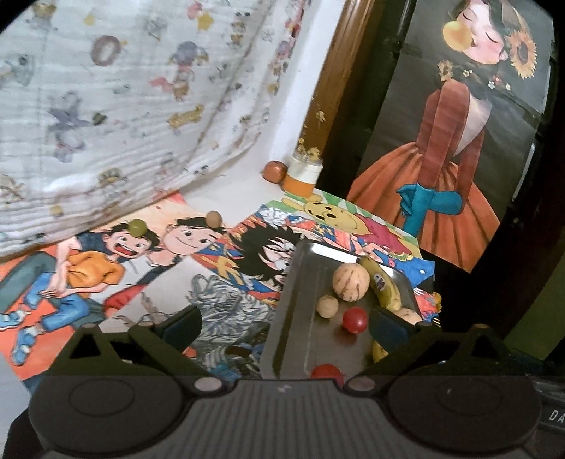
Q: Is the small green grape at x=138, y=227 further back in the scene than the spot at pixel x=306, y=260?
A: No.
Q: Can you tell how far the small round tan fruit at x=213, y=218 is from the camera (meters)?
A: Approx. 0.407 m.
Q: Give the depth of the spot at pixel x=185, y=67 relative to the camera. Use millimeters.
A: Approx. 275 mm.
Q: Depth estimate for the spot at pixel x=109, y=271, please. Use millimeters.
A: Approx. 253 mm.
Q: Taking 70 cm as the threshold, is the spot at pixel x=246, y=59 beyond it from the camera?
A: No.
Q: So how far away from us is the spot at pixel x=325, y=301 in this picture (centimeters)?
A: Approx. 30.6 cm.
